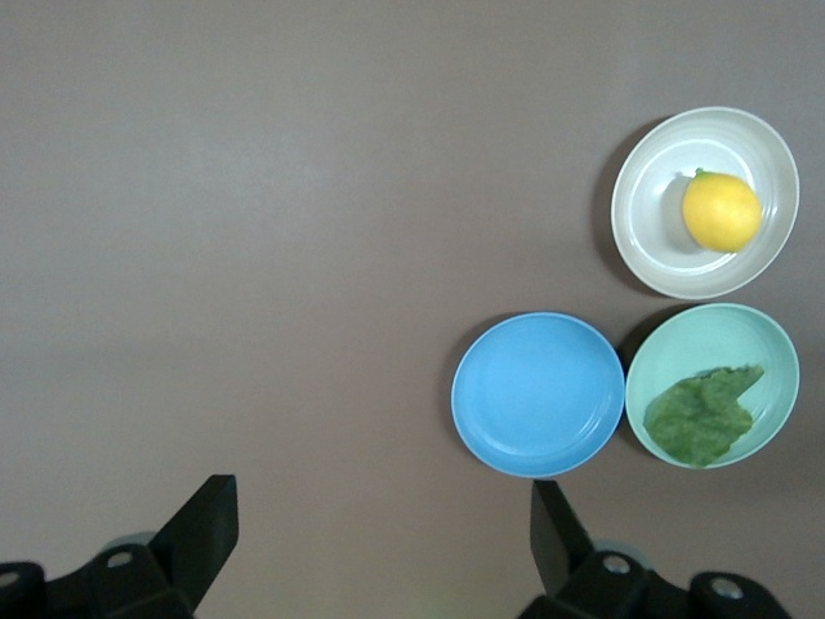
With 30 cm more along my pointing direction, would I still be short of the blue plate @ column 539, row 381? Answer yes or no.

yes

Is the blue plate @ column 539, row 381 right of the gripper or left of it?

From the hand's current position, the blue plate @ column 539, row 381 is to the right.

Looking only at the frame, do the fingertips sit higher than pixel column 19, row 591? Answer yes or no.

Yes.

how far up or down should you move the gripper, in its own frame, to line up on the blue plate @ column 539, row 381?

For the arm to point straight at the blue plate @ column 539, row 381, its up/down shift in the gripper's frame is 5.1 cm down.

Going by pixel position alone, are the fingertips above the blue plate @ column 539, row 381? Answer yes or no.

No.

